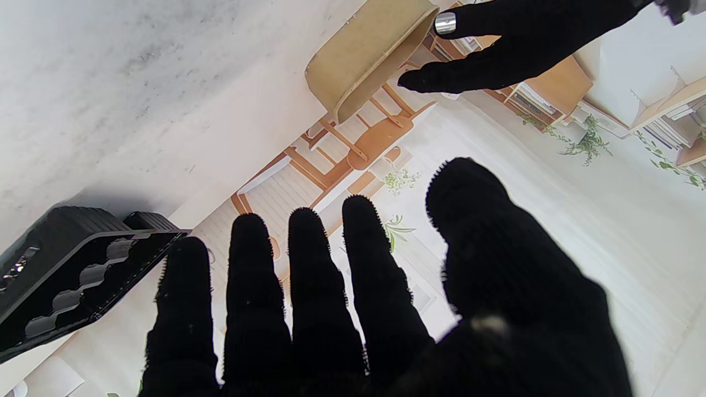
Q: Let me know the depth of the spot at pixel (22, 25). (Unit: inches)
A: 4.4 inches
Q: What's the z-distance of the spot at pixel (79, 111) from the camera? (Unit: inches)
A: 6.3 inches
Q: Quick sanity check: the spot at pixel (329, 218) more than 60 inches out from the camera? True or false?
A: false
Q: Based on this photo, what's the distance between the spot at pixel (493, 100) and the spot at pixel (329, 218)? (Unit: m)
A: 0.502 meters
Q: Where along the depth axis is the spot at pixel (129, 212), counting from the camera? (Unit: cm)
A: 28.3 centimeters
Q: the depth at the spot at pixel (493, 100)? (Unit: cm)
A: 72.6 centimeters
